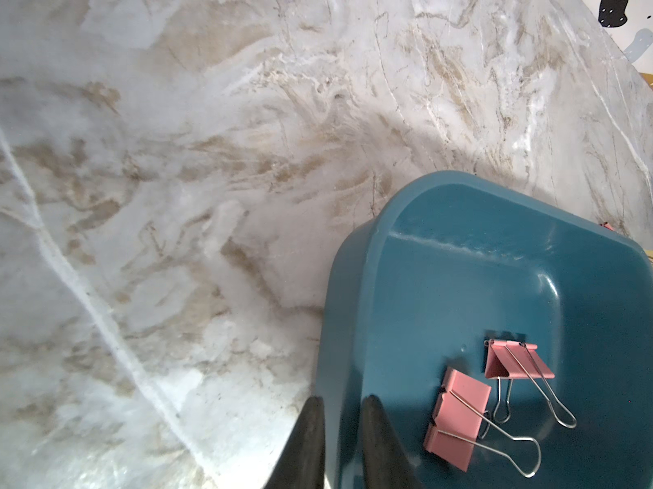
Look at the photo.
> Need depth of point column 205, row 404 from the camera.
~0.135 metres
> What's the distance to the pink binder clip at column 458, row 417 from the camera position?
~0.169 metres
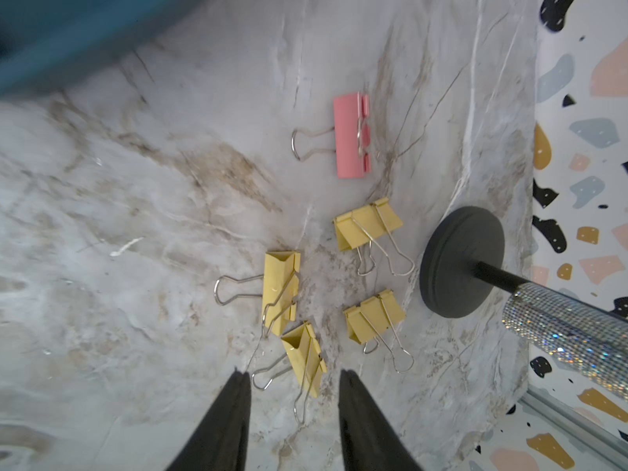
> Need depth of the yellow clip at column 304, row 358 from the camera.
~0.200 metres
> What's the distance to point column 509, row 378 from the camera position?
~0.436 metres
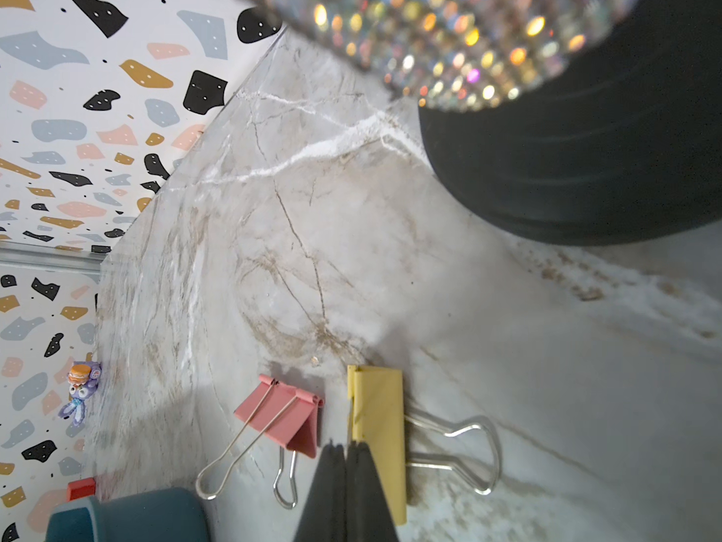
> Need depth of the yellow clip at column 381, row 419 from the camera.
~0.123 metres
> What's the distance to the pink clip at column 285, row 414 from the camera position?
~0.161 metres
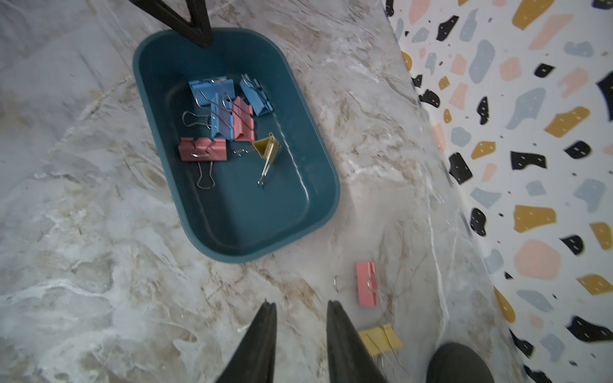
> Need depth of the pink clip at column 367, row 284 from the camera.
~0.275 metres
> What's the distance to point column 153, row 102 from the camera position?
~0.223 metres
